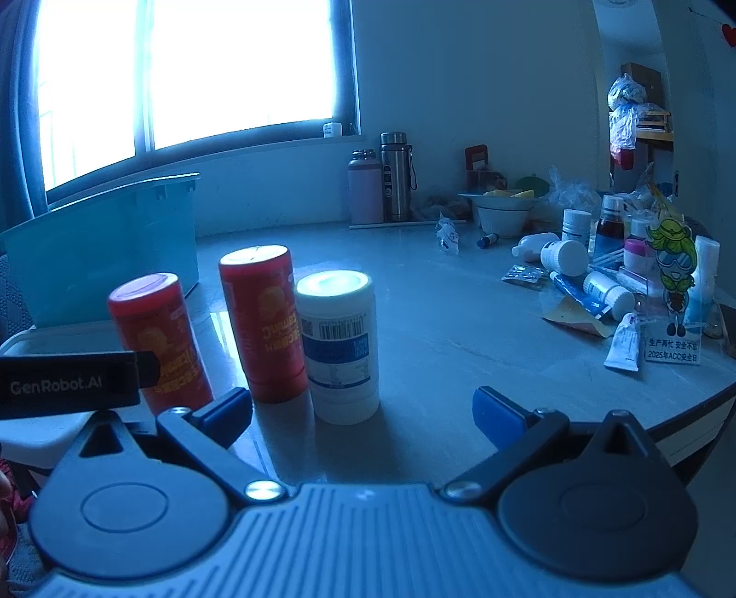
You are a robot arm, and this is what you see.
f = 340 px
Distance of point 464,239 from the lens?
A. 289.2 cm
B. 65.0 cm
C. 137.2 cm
B.
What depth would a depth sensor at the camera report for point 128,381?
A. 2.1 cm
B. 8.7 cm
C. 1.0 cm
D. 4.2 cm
B.
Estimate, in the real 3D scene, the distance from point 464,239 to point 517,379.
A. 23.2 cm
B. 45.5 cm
B.
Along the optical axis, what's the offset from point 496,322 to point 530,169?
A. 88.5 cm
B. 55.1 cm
B.
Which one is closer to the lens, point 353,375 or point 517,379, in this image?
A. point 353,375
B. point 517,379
A.
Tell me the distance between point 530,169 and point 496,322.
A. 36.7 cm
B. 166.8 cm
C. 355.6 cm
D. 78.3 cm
D.
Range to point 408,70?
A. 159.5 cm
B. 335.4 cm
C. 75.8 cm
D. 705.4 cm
C.
